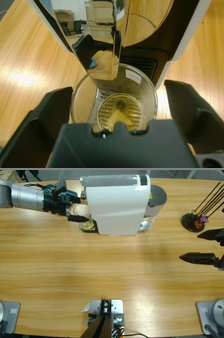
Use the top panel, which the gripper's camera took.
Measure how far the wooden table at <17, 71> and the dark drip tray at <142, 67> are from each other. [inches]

Approx. 10.8 in.

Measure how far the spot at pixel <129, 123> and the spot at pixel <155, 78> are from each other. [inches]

Approx. 2.9 in.

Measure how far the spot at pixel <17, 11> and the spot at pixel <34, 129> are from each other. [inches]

Approx. 16.4 in.

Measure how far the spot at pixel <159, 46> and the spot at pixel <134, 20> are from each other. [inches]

Approx. 1.4 in.

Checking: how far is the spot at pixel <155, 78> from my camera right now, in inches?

Approx. 5.3 in.

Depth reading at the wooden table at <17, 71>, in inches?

Approx. 10.8 in.

